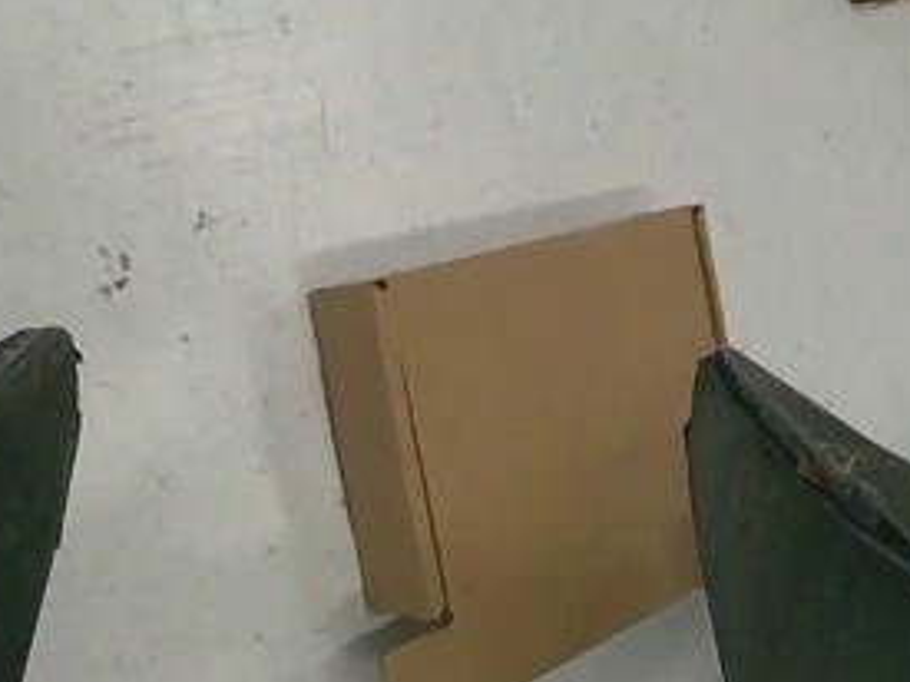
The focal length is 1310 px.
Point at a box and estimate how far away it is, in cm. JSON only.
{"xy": [511, 385], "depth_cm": 33.3}
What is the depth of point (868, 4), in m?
0.517
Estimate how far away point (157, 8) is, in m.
0.311
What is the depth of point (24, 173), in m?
0.285
